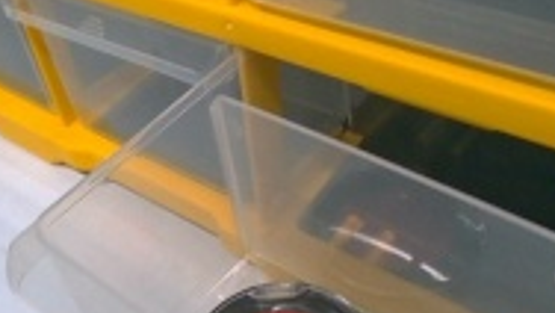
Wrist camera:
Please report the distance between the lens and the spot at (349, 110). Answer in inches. Around 7.9 in.
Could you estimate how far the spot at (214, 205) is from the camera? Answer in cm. Around 21.6 cm.
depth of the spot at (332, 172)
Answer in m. Around 0.179 m.
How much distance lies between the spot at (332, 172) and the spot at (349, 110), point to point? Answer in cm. Around 2.9 cm.
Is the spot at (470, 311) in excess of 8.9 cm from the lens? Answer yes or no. Yes.
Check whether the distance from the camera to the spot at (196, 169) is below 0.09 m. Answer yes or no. No.
